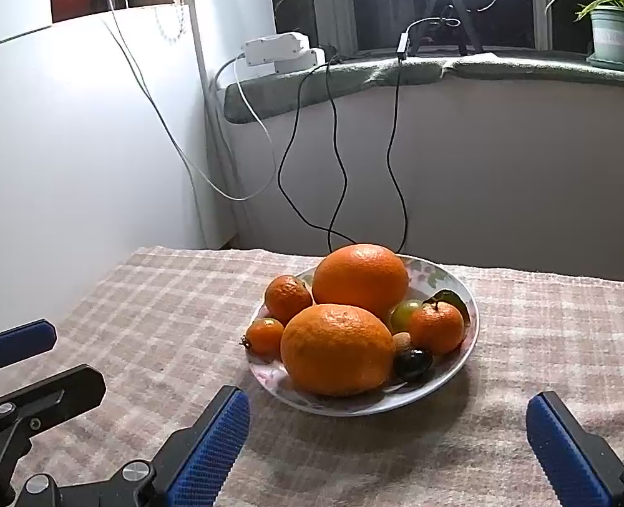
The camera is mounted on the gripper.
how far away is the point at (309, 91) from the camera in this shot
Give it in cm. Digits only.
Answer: 62.0
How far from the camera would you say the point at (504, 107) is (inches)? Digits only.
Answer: 19.9
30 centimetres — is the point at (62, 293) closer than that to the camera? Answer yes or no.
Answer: No
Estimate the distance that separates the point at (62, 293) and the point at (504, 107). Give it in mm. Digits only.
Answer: 715
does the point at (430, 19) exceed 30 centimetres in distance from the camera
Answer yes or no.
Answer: Yes
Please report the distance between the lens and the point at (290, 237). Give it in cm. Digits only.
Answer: 80.4
